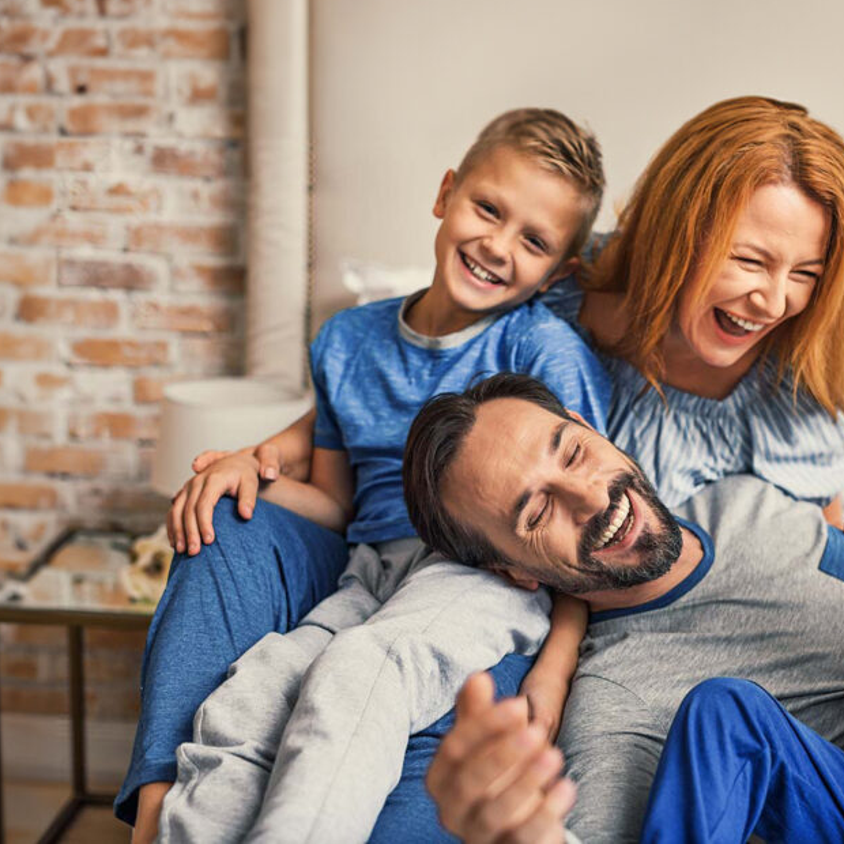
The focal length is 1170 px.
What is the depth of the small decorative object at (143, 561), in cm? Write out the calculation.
Edges: (161, 526), (139, 604)
True size ≈ 14.0 cm
Size in pixels = √((161 − 139)² + (604 − 526)²) = 81 px
Distance from the camera = focal length × true size / size in pixels = 1170 × 14.0 / 81 = 202.2 cm
